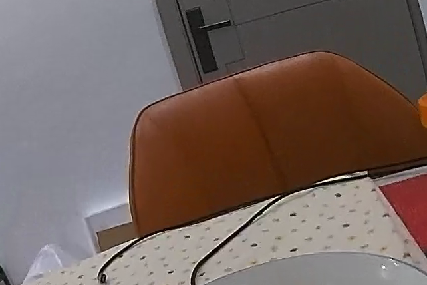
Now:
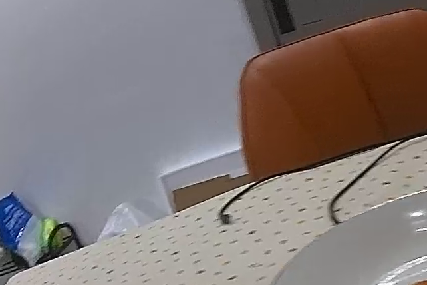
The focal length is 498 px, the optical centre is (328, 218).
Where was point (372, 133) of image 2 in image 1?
[268, 184]
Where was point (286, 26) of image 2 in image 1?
[208, 66]
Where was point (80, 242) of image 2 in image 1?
[8, 283]
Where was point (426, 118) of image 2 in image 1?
[325, 166]
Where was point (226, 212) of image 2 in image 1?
[104, 271]
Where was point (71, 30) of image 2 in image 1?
out of view
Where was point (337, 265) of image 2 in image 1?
out of view
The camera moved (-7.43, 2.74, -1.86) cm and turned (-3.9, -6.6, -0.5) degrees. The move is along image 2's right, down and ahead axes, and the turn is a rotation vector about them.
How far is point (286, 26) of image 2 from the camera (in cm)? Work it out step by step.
Same point in image 1: (208, 66)
Lens distortion: too large to triangulate
Estimated depth ≈ 164.8 cm
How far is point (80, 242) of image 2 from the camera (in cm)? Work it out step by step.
Same point in image 1: (8, 283)
Lens distortion: too large to triangulate
Estimated depth ≈ 192.4 cm
